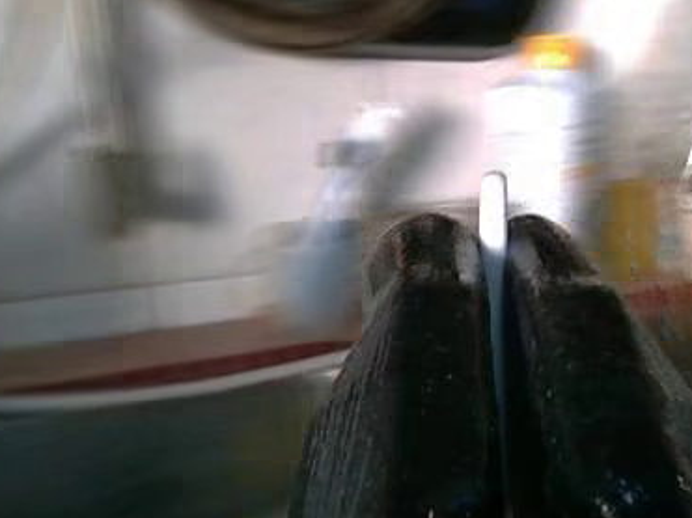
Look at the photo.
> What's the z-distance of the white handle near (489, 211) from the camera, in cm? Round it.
9cm.
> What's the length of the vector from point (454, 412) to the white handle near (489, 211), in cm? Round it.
4cm.
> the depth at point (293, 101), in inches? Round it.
23in.
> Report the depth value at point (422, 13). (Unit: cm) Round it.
54cm.
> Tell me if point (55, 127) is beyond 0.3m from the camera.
Yes.
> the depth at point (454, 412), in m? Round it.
0.06m.
